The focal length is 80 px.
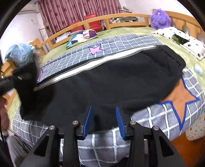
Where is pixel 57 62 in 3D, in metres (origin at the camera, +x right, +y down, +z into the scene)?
(-0.330, -0.179, 0.478)

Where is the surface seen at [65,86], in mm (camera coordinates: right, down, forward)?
(-135, -5, 258)

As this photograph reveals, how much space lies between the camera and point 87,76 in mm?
263

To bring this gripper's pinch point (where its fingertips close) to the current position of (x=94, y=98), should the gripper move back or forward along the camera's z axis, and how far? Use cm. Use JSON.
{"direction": "forward", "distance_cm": 6.8}

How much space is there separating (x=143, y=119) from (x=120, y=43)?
0.443 m

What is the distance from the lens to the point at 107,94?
19.4 cm

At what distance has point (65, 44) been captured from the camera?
0.907m

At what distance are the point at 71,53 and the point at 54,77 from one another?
0.815ft

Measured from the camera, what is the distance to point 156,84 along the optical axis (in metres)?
0.164

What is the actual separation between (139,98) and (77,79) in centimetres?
21.0

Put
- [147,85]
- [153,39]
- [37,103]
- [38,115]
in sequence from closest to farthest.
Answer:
[147,85], [38,115], [37,103], [153,39]

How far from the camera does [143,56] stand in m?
0.229

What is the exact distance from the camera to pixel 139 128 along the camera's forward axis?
6.7 centimetres

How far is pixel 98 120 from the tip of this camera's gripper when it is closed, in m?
0.045

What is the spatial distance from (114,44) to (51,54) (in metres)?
0.898

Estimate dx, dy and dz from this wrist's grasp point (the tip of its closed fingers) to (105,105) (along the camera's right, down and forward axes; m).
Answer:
(0.002, 0.003, 0.046)

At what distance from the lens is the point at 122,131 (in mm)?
71

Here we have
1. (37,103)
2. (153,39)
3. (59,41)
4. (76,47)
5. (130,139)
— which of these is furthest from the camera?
(59,41)

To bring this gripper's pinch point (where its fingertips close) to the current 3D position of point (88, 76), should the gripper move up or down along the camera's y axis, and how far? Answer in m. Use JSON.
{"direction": "up", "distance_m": 0.076}

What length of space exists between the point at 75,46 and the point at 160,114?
2.825 ft

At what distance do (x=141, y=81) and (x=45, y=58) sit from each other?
119.5cm

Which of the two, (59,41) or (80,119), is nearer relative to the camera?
(80,119)

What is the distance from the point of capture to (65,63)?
427 mm

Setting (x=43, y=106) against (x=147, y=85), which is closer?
(x=147, y=85)

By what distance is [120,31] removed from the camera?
2.444 ft

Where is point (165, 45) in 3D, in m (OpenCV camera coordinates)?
(0.246, -0.167, 0.211)

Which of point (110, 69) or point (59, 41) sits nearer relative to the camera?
point (110, 69)
